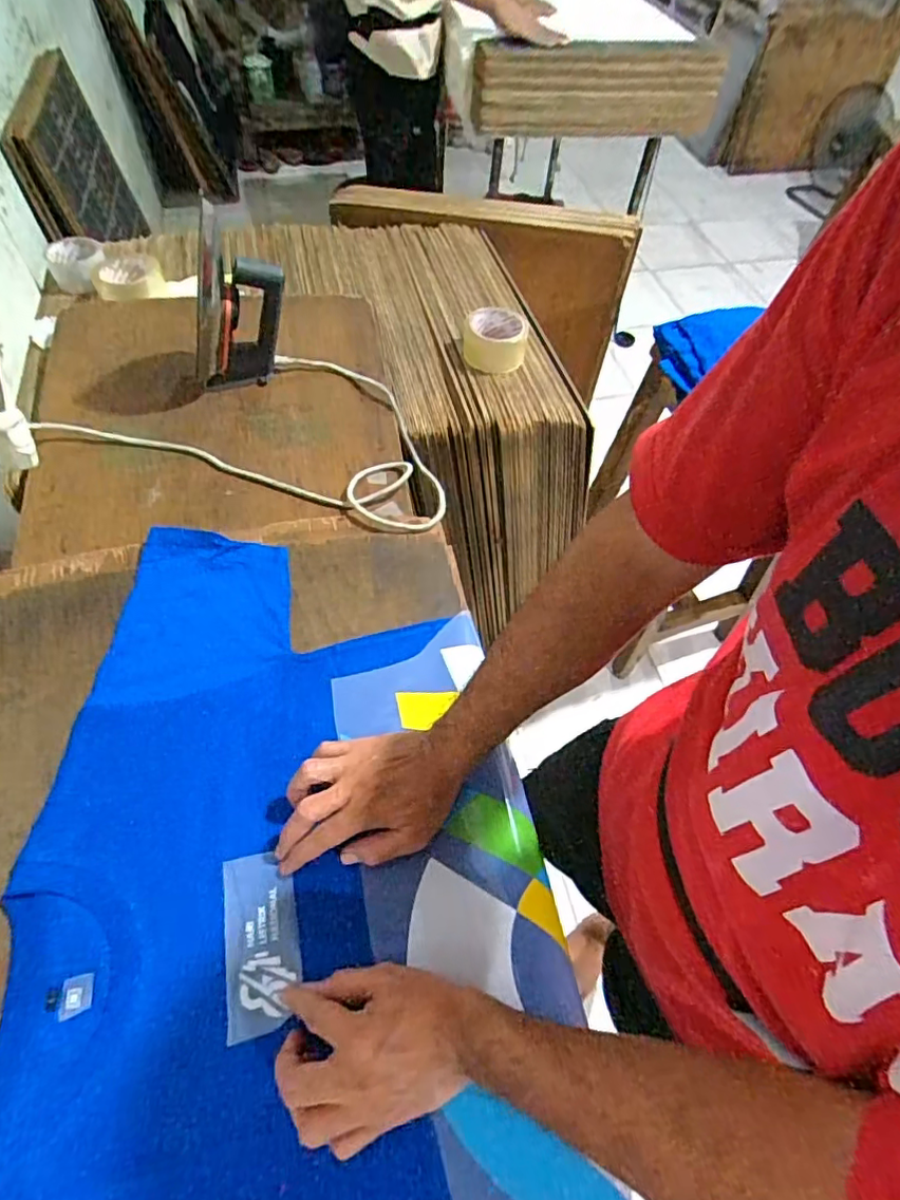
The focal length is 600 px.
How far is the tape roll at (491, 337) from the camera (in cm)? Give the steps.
Edges: (495, 307), (495, 375)
Physical size ≈ 10.4 cm
Apparent size = 375 − 307 = 68 px
Depth = focal length × physical size ÷ apparent size = 600 × 10.4 ÷ 68 = 91.8 cm
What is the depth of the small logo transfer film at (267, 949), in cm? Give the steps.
Edges: (259, 854), (265, 1035)
Physical size ≈ 14.4 cm
Apparent size = √((265 − 259)² + (1035 − 854)²) = 181 px
Depth = focal length × physical size ÷ apparent size = 600 × 14.4 ÷ 181 = 47.7 cm
